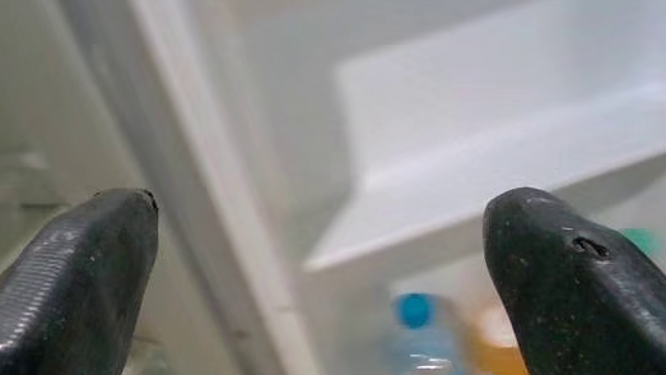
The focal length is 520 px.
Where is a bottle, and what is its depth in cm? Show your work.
Location: (431, 369)
Edge pixels: (393, 357), (460, 350)
Size in pixels = √((460 - 393)² + (357 - 350)²) = 67 px
Real size ≈ 5.9 cm
Distance = focal length · real size / size in pixels = 520 · 5.9 / 67 = 45.8 cm
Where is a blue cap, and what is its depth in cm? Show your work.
Location: (413, 308)
Edge pixels: (415, 294), (415, 328)
Size in pixels = 328 - 294 = 34 px
Real size ≈ 3.0 cm
Distance = focal length · real size / size in pixels = 520 · 3.0 / 34 = 45.9 cm
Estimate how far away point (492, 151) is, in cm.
39.1
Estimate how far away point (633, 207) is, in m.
0.427
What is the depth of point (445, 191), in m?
0.376
